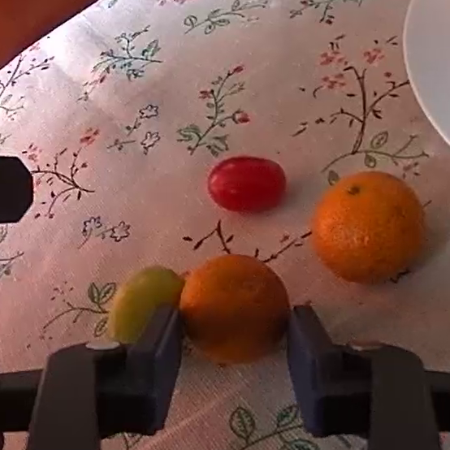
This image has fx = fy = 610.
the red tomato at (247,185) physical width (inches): 0.7
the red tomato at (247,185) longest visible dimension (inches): 1.1
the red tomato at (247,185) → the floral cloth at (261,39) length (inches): 4.0
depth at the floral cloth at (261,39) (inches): 11.0
